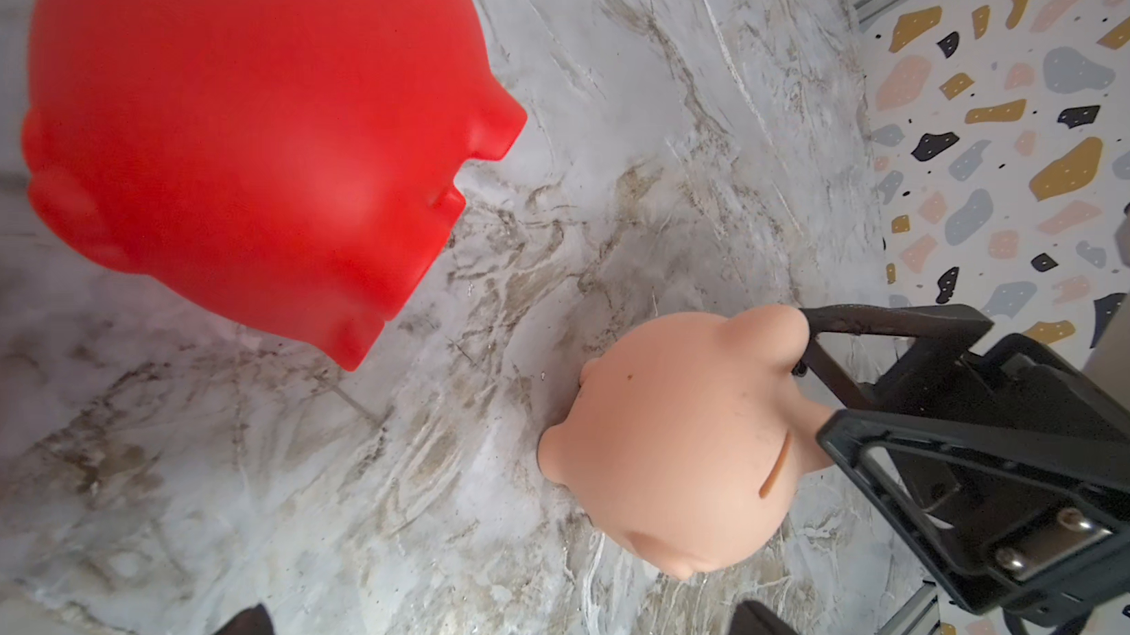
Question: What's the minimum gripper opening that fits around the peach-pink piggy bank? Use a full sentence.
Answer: The physical width of the peach-pink piggy bank comes out to 4.6 in.

